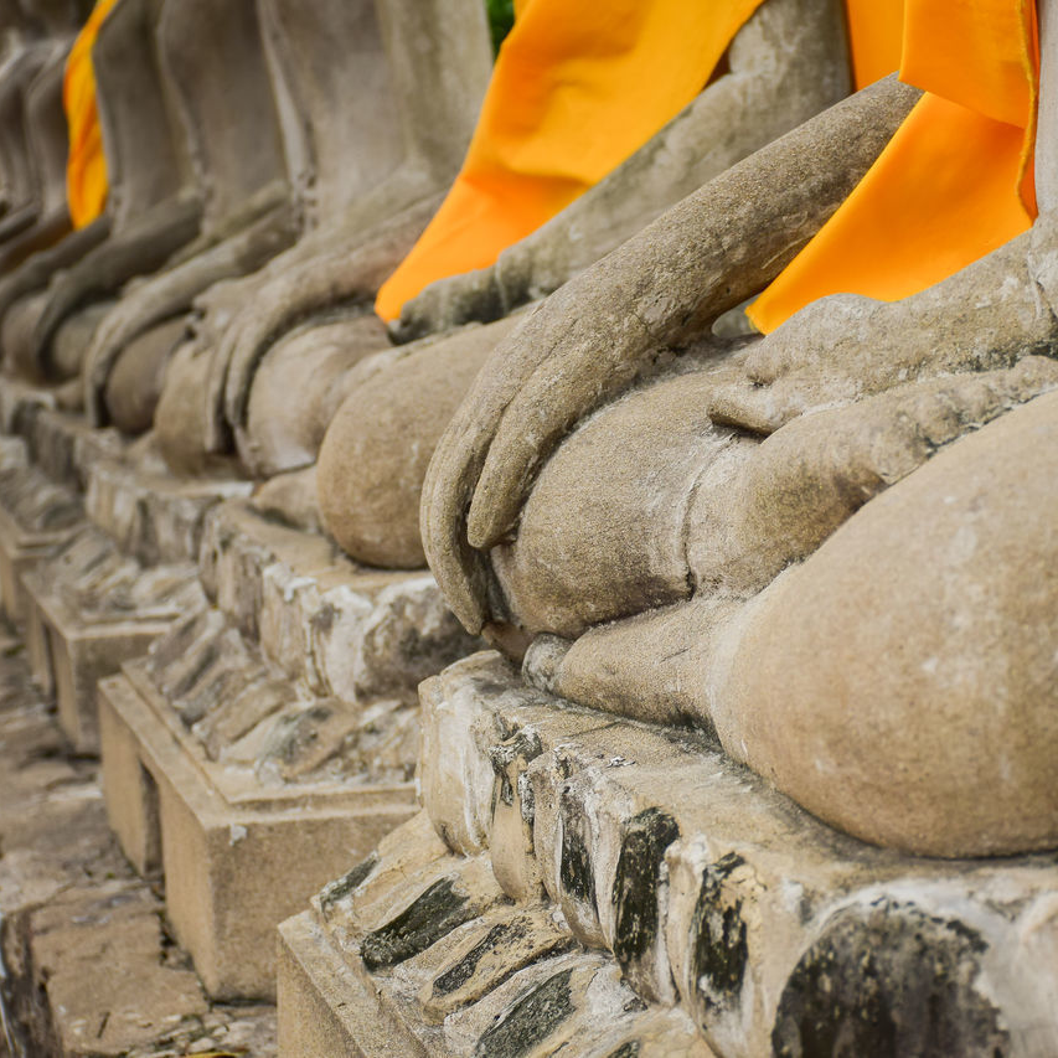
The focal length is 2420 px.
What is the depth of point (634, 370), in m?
2.55
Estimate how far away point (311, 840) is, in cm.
281.3
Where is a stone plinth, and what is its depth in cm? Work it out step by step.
Location: (268, 736)
Opposite edges: (196, 965), (330, 550)
Span in pixels = sqrt((330 - 196)**2 + (965 - 550)**2) = 436 px
True span ~ 52.0 cm
Distance = focal length * true span / span in pixels = 2420 * 52.0 / 436 = 288.6 cm
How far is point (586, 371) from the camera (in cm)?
250.1
